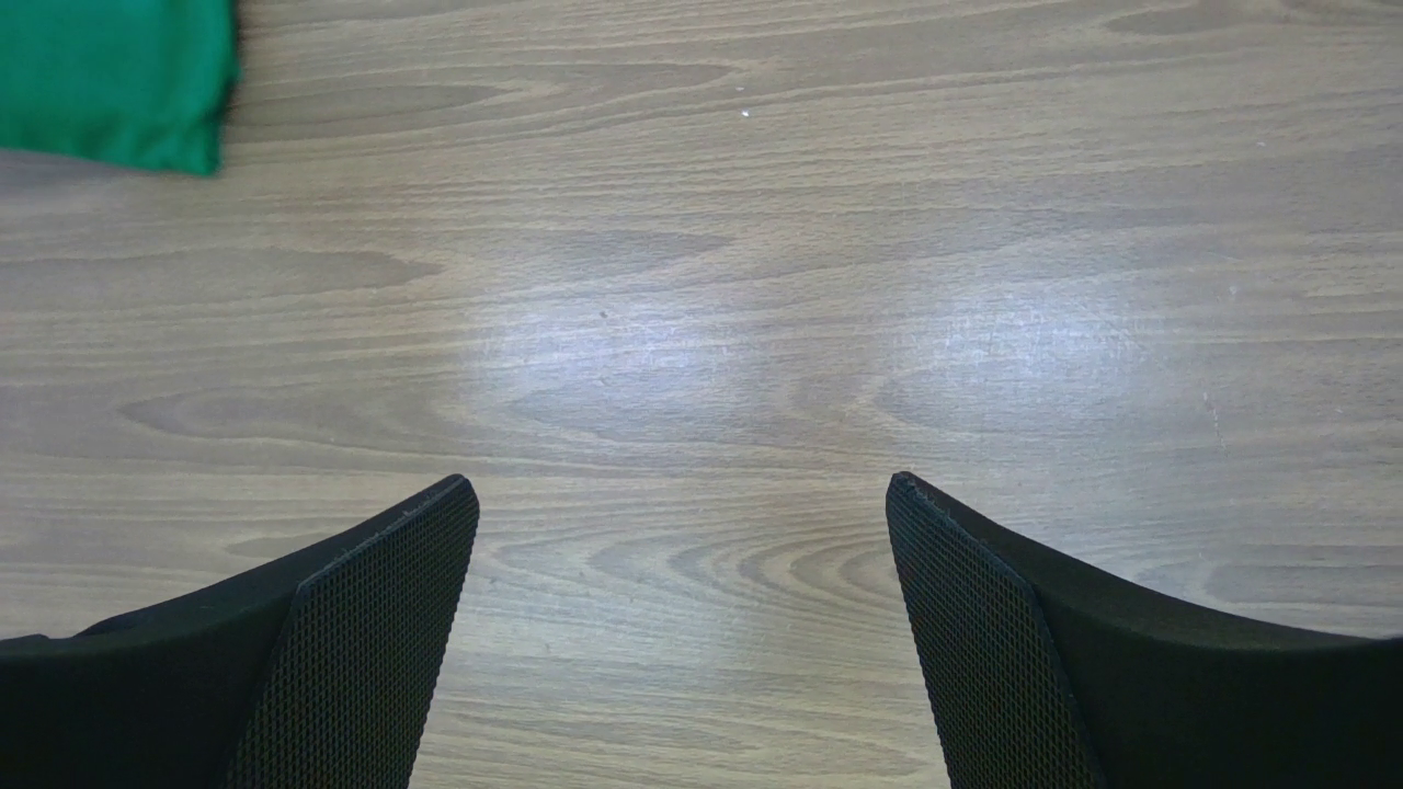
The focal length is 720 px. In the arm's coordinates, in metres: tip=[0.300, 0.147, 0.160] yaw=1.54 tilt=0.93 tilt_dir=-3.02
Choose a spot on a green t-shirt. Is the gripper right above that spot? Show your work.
Green t-shirt: pixel (118, 67)
Spot straight below the gripper: (769, 465)
Gap right in the picture ≈ -0.317 m
Gap up in the picture ≈ 0.200 m
Picture right, in the arm's axes = (cos(yaw), sin(yaw)) = (cos(1.54), sin(1.54)) = (0.031, 1.000)
Picture up, in the arm's axes = (-sin(yaw), cos(yaw)) = (-1.000, 0.031)
Move = gap right * picture right + gap up * picture up = -0.317 * (0.031, 1.000) + 0.200 * (-1.000, 0.031) = (-0.210, -0.311) m
Goal = tip + move = (0.300, 0.147) + (-0.210, -0.311) = (0.090, -0.164) m
Length of the move = sqrt((-0.210)^2 + (-0.311)^2) = 0.375 m
Lined up (within 0.02 m)? 0.375 >= 0.02, so no
